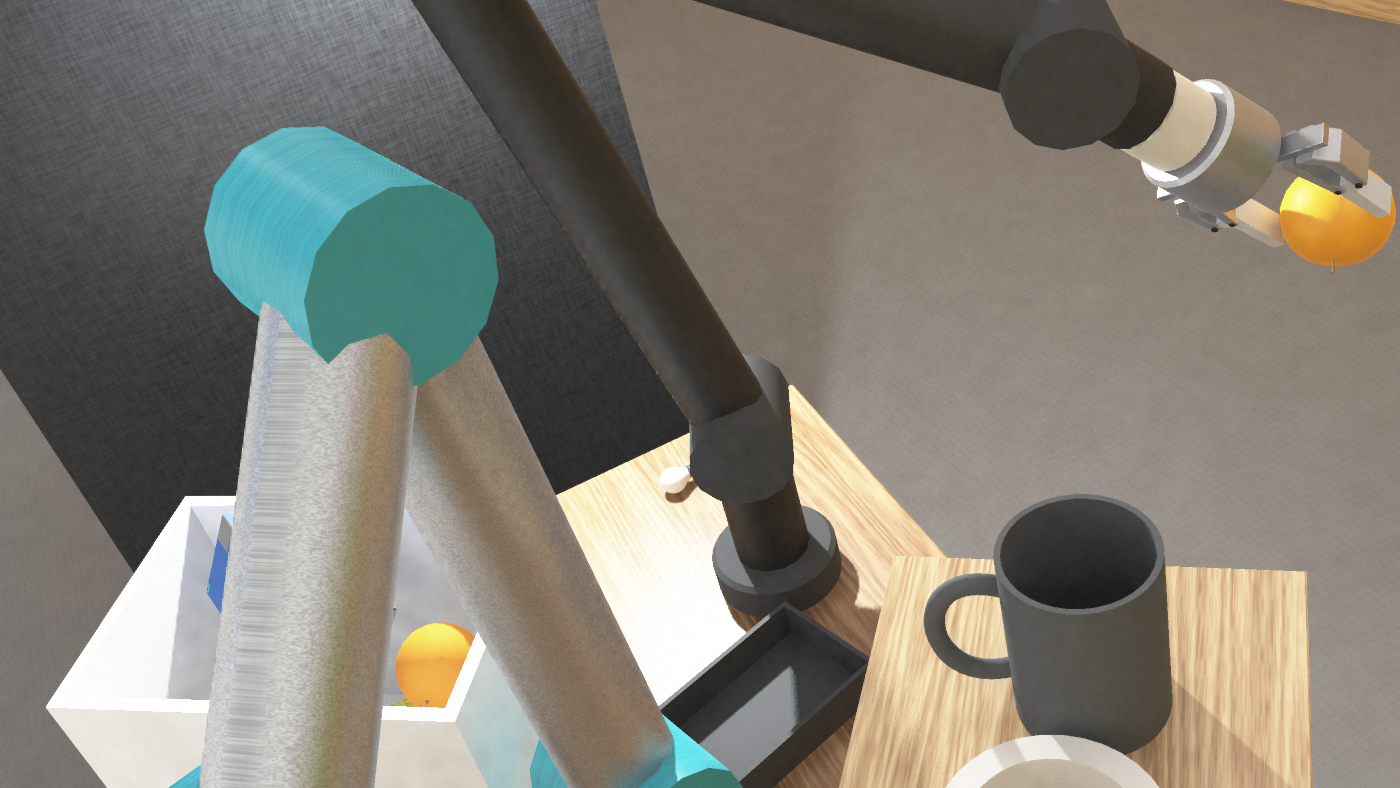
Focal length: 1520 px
Report the depth value at the bulb seen at [675, 478]. I need it in cm.
134.5 centimeters
The mug seen at [1074, 651] is how far from the camera (cm)?
65.5 centimeters
I'd like to know the distance between the bulb seen at [675, 478] and the mug seen at [1074, 651]. I need it in cm.
71.5 centimeters
Check: the tray seen at [771, 697] nearer than 50 centimeters to camera? Return a boolean.
false
depth from camera for the point at [1092, 359]
I need it in cm.
259.7 centimeters
Would you say the point at [586, 594] lies more than 100 centimeters from where the camera is? Return a boolean.
false
From where this photo was taken, how far away is the point at [226, 485] (cm)?
166.9 centimeters
